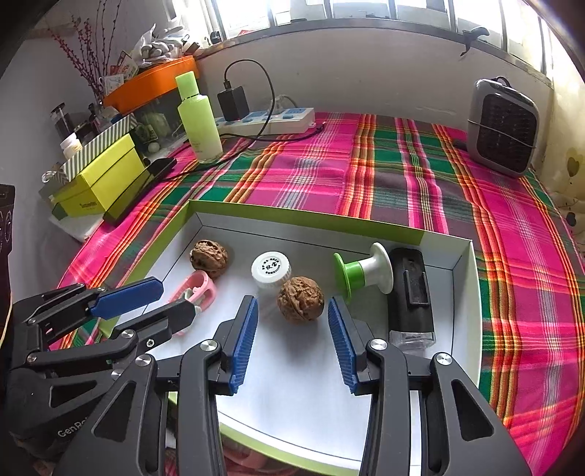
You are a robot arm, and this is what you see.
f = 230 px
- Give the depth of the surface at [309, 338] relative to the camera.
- About 5.2 inches.
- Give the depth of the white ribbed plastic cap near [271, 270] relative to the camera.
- About 5.9 inches.
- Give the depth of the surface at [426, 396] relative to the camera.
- About 2.3 inches.
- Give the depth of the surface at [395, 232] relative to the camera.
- About 5.5 inches.
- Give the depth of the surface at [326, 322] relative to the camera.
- About 5.4 inches.
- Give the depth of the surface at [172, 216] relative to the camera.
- About 9.9 inches.
